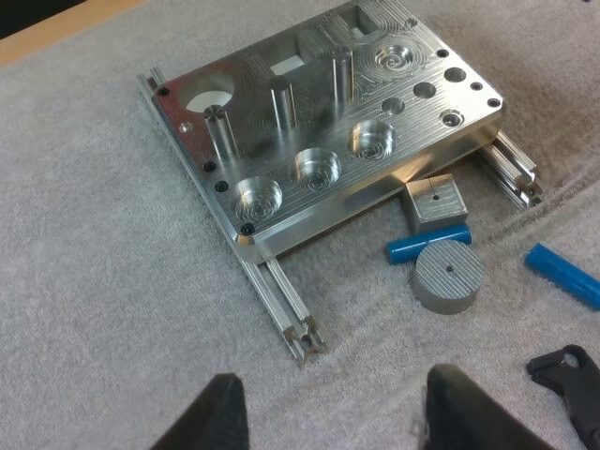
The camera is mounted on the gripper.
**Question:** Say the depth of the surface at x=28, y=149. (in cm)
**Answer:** 55.0cm

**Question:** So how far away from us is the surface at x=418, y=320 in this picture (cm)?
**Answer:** 43.5cm

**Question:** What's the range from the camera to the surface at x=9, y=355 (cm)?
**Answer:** 44.3cm

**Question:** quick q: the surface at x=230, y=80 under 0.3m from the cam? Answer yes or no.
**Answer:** No

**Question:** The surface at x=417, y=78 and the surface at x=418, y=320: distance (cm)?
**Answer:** 20.2cm

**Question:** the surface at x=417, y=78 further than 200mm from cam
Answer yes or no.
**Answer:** Yes

